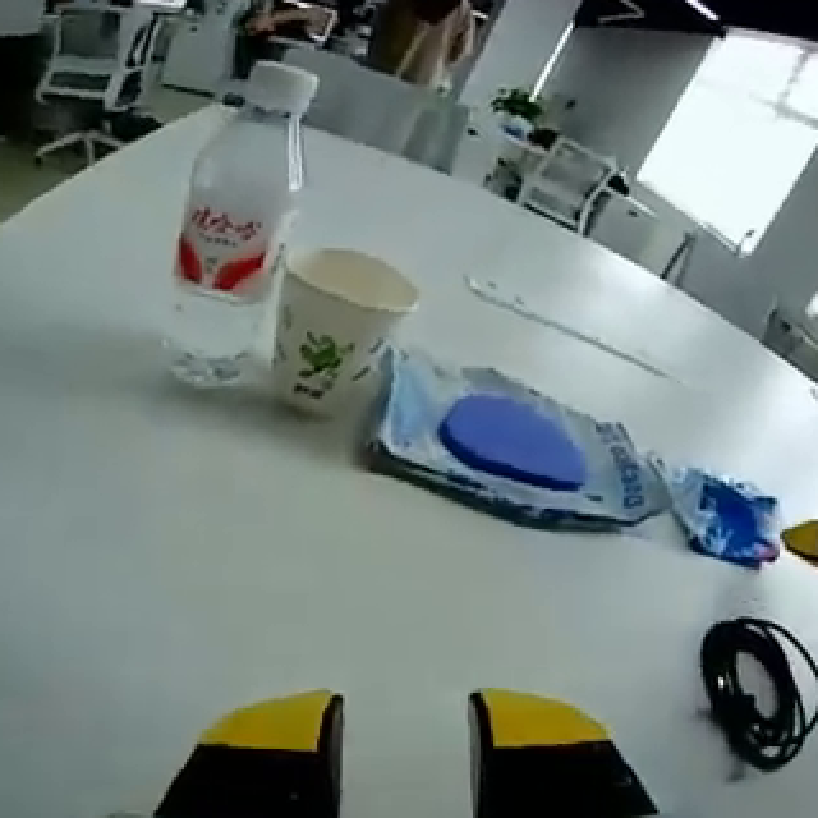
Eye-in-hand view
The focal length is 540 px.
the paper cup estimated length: 0.095 m
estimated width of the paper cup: 0.060 m
